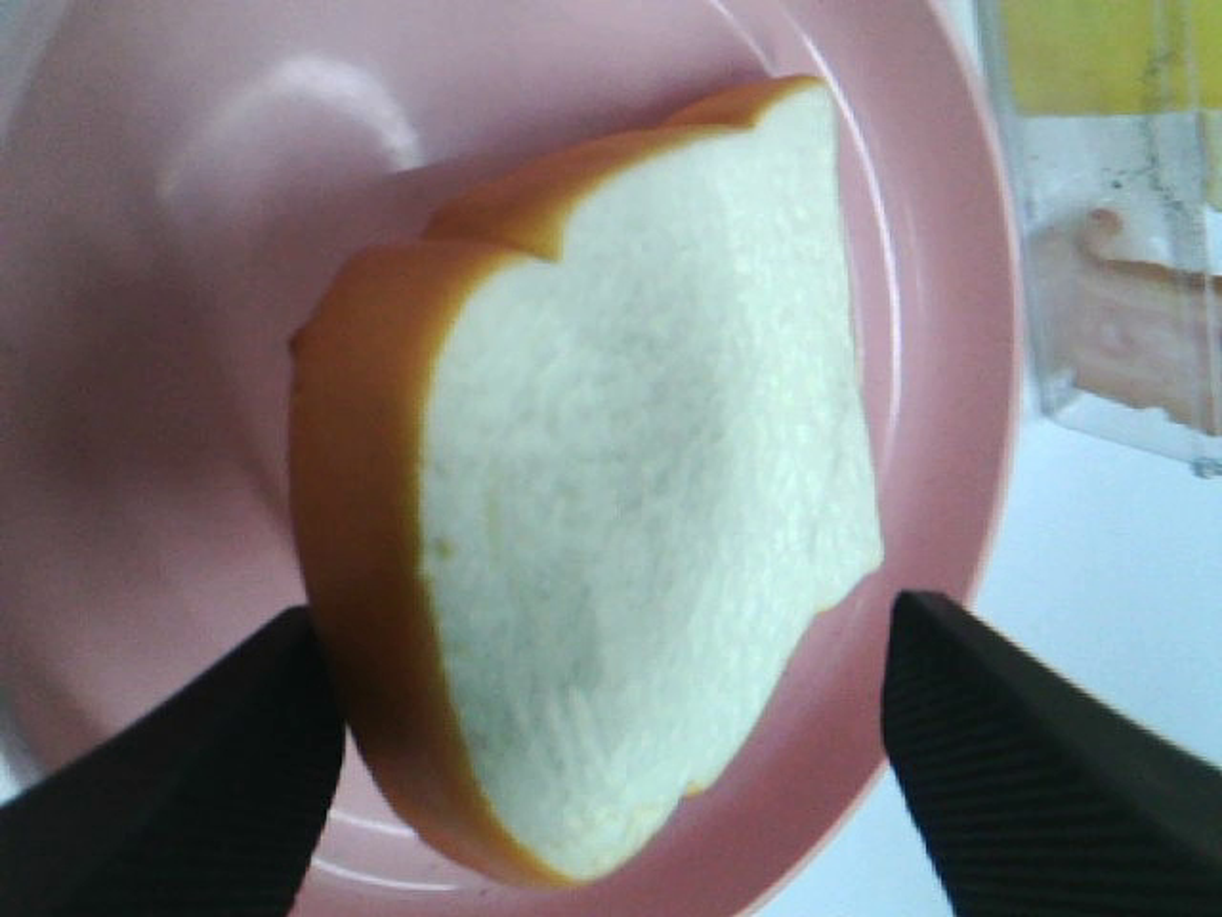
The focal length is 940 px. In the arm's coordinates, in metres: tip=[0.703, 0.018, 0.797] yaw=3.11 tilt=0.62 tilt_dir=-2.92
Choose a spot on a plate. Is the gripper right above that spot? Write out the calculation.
Plate: at (205, 151)
Where the gripper would land: (606, 664)
Gap right in the picture ≈ -0.031 m
Gap up in the picture ≈ 0.064 m
Picture right, in the arm's axes = (cos(yaw), sin(yaw)) = (cos(3.11), sin(3.11)) = (-1.000, 0.032)
Picture up, in the arm's axes = (-sin(yaw), cos(yaw)) = (-0.032, -1.000)
Move = gap right × picture right + gap up × picture up = -0.031 × (-1.000, 0.032) + 0.064 × (-0.032, -1.000) = (0.029, -0.065) m
Goal = tip + move = (0.703, 0.018) + (0.029, -0.065) = (0.732, -0.047) m
Length of the move = √(0.029² + (-0.065)²) = 0.071 m
Lined up (within 0.02 m)? 0.071 ≥ 0.02, so no
